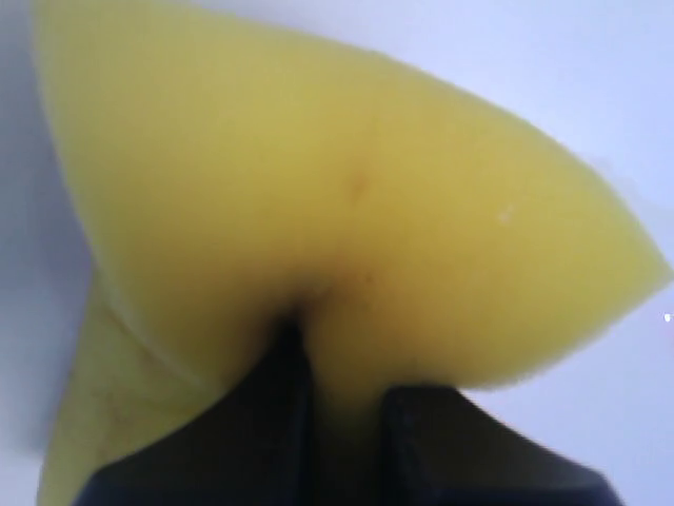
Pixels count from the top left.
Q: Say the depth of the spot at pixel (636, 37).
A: 15 cm
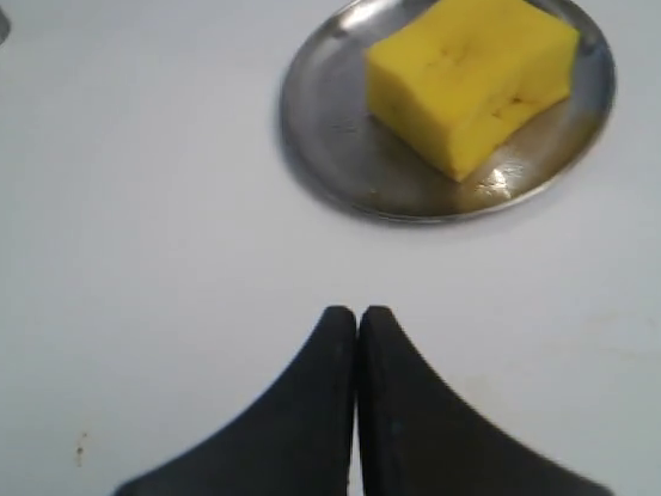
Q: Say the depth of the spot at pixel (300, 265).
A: 42 cm
